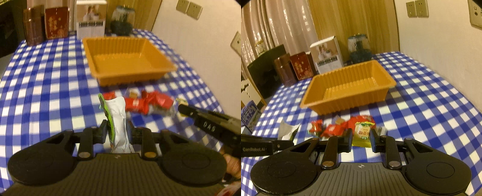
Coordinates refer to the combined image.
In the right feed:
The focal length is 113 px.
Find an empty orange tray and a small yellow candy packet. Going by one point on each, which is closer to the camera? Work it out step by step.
Empty orange tray: at (346, 104), depth ≈ 31.5 cm
Small yellow candy packet: at (362, 132), depth ≈ 13.7 cm
Compare the depths: 13.7 < 31.5
Closer to the camera: small yellow candy packet
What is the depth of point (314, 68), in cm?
60.9
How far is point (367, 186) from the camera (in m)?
0.041
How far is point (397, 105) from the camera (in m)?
0.309
